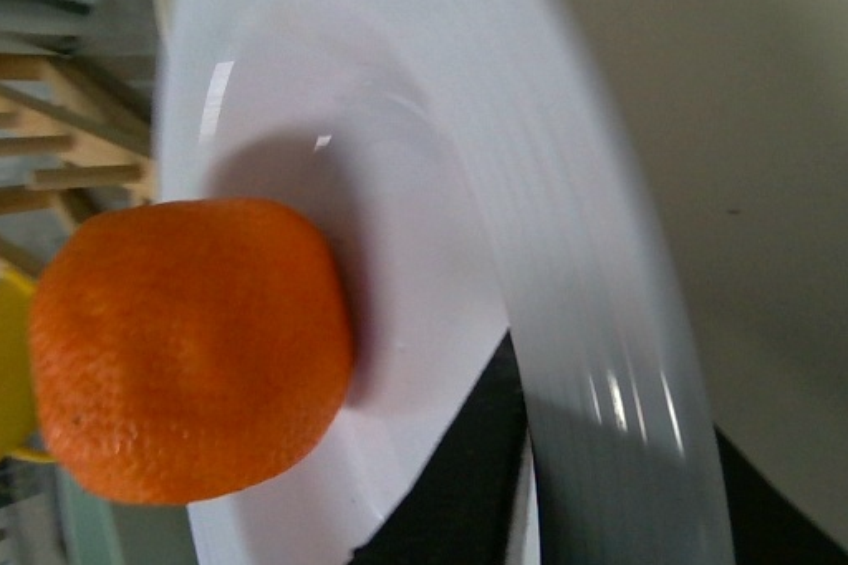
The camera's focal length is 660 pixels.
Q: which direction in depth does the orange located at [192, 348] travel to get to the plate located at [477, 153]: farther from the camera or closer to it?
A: closer
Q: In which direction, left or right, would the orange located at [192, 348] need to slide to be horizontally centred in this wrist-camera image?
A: right
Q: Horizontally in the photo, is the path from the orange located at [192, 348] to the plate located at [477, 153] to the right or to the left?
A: right
